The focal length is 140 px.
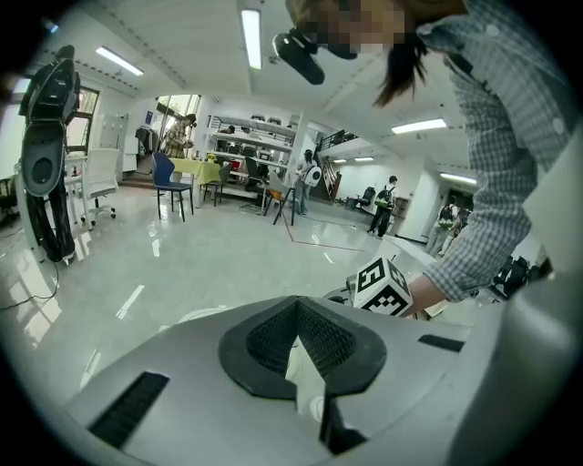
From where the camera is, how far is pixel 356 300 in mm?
185

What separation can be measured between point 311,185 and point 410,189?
3339 millimetres

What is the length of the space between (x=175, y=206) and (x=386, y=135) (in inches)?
207.09

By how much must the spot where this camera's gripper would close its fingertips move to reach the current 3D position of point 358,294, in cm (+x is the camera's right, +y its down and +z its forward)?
(9.1, 4.4, 8.3)

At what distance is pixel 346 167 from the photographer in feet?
19.727

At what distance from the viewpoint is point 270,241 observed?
1.596m

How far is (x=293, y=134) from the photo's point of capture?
109.20 inches

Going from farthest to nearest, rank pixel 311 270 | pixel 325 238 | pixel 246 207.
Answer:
pixel 246 207 > pixel 325 238 > pixel 311 270

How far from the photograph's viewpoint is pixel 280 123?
8.585 ft

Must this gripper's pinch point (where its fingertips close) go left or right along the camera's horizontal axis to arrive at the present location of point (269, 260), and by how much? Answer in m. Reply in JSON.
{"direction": "left", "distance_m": 0.251}

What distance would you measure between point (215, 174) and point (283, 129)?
5.716ft

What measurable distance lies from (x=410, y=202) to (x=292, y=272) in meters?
4.357

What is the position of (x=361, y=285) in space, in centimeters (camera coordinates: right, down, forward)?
(10.8, 8.7, 20.6)

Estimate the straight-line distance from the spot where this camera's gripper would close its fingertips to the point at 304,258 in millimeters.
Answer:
1373

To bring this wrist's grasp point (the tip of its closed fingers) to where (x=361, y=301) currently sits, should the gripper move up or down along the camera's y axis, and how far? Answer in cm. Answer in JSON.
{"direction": "down", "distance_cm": 4.7}

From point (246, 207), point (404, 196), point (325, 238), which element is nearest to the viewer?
point (325, 238)

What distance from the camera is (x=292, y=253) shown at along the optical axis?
1485 mm

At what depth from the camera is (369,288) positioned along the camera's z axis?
183 millimetres

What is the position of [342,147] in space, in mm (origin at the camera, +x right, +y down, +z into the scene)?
(1891, -3429, 4901)

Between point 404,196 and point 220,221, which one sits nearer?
point 220,221

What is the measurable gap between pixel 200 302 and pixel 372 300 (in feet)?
2.933

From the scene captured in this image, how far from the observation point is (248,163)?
7.128 feet

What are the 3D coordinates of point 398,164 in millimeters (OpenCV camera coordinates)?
(3527, -2336, 3771)

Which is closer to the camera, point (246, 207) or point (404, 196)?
point (246, 207)

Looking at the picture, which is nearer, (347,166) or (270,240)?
(270,240)

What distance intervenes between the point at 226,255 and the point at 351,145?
5.551m

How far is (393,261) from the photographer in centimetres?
132.5
